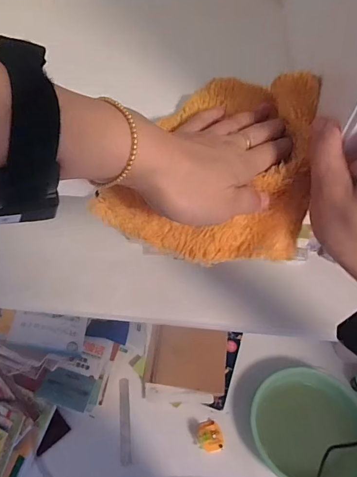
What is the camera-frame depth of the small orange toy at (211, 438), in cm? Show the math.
Opposite edges: (209, 418), (209, 453)
Physical span across the view ≈ 9.0 cm
Span in pixels = 453 − 418 = 35 px
Focal length ≈ 370 px
Depth = focal length × physical span ÷ span in pixels = 370 × 9.0 ÷ 35 = 95.1 cm
